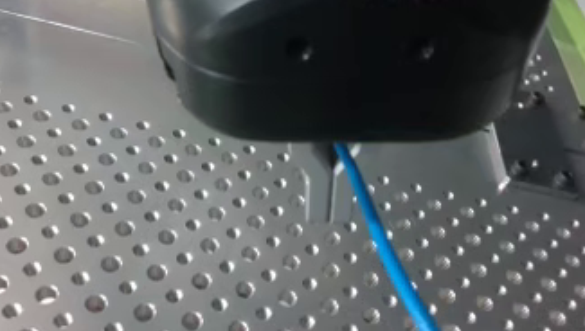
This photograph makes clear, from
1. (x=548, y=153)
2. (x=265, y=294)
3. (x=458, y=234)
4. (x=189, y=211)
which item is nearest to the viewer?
(x=265, y=294)

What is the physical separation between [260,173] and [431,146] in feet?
0.389

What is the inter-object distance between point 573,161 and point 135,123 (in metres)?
0.286

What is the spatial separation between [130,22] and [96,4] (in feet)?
0.091

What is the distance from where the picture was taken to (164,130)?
0.995ft

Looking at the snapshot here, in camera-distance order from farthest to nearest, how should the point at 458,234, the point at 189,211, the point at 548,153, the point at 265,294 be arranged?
1. the point at 548,153
2. the point at 458,234
3. the point at 189,211
4. the point at 265,294

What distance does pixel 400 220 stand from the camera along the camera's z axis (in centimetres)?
29.8

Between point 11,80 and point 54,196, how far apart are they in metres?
0.088

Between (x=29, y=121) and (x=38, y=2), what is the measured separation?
0.360ft

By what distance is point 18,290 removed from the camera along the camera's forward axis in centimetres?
22.2

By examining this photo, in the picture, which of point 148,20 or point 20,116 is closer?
point 20,116

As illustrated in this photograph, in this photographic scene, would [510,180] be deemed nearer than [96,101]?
No

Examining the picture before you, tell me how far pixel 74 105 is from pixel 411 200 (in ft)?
0.636

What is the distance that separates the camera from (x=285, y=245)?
0.881 feet

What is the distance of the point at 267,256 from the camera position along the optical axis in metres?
0.262

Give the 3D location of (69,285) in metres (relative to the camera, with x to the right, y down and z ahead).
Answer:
(-0.094, 0.050, 0.229)

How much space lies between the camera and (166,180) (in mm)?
279

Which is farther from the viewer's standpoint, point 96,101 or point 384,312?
point 96,101

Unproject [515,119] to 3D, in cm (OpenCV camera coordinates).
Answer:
(15.5, -3.2, 38.4)

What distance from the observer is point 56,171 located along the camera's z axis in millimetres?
267

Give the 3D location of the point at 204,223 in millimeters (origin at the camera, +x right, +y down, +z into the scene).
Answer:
(-43, 29, 266)

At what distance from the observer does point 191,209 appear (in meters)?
0.270

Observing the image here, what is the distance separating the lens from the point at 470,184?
332 millimetres
